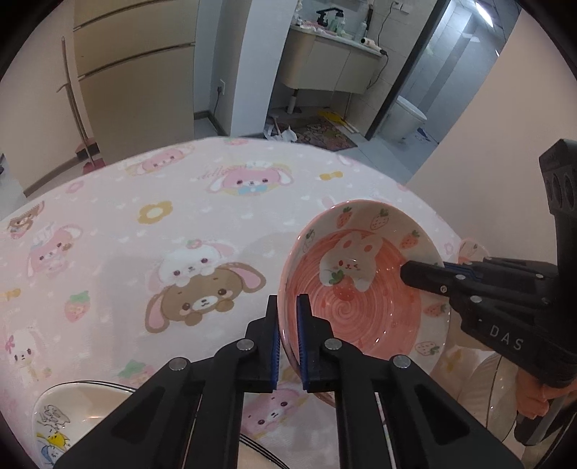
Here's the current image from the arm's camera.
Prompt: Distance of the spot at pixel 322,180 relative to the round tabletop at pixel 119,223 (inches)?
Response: Around 8.7 in.

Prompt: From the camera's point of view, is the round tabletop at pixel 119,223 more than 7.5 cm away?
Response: Yes.

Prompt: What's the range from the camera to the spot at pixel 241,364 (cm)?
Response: About 7.0 cm.

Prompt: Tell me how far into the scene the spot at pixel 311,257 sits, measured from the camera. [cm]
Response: The camera is 14.4 cm from the spot at pixel 311,257.

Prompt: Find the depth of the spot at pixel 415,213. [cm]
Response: Its depth is about 26.7 cm.

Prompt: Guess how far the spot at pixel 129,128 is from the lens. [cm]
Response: Approximately 73.0 cm.

